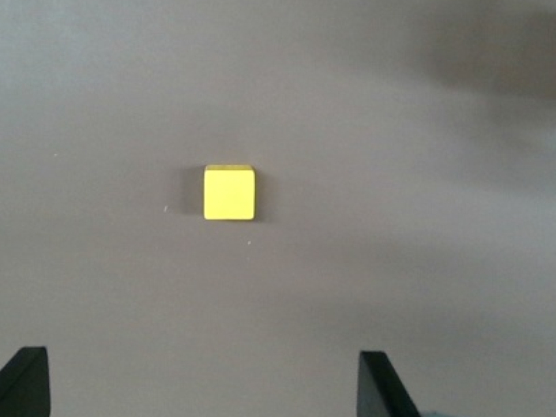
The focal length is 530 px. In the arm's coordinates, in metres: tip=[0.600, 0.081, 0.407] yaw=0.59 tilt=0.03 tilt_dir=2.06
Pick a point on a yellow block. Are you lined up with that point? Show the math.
Yellow block: at (229, 184)
Going straight down, the gripper lands at: (228, 200)
Gap right in the image ≈ 0.001 m
Gap up in the image ≈ 0.015 m
Image right, in the arm's axes = (cos(yaw), sin(yaw)) = (cos(0.59), sin(0.59)) = (0.831, 0.556)
Image up, in the arm's axes = (-sin(yaw), cos(yaw)) = (-0.556, 0.831)
Move = gap right * image right + gap up * image up = 0.001 * (0.831, 0.556) + 0.015 * (-0.556, 0.831) = (-0.008, 0.013) m
Target = tip + move = (0.600, 0.081) + (-0.008, 0.013) = (0.592, 0.094) m
Length of the move = sqrt((-0.008)^2 + 0.013^2) = 0.015 m
Lined up (within 0.02 m)? 0.015 < 0.02, so yes
